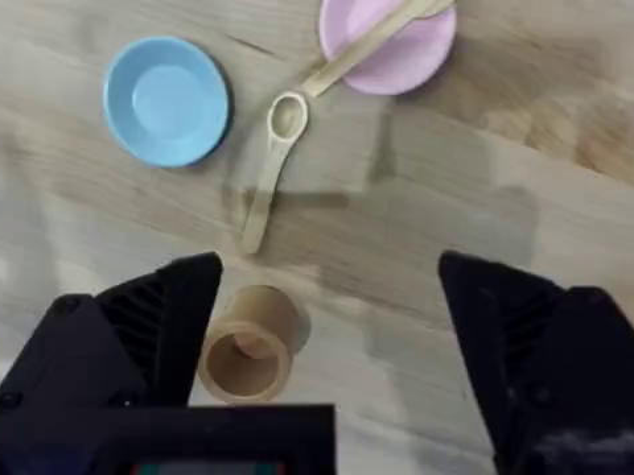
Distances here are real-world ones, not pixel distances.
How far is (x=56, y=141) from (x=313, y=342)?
22.3cm

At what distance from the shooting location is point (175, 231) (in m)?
0.335

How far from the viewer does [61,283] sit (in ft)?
1.153

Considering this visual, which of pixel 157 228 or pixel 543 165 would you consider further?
pixel 157 228

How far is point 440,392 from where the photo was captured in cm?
35.6

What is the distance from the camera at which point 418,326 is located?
34.3 cm

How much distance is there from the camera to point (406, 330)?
0.344 m

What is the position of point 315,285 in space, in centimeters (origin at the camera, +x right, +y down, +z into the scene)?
(-0.1, 3.4, 33.9)

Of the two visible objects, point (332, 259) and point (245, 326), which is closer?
point (245, 326)

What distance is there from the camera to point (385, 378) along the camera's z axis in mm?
356

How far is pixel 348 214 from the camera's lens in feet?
1.061

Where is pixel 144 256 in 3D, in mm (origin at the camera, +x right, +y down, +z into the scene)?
(-121, 13, 342)

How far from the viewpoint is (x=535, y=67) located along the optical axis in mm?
291

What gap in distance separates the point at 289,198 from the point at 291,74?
7.9 centimetres

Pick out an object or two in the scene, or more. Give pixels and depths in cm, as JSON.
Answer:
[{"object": "blue plate", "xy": [168, 100], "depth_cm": 30.6}, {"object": "cup", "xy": [247, 346], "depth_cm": 33.2}, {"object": "pink plate", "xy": [406, 60], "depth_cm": 28.8}, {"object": "fork", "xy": [373, 46], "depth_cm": 27.6}, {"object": "spoon", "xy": [270, 164], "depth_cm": 31.4}]

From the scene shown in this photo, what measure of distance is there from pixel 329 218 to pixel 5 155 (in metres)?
0.222

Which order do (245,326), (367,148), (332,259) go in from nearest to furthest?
(245,326) < (367,148) < (332,259)

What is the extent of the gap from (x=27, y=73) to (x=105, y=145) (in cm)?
6.5
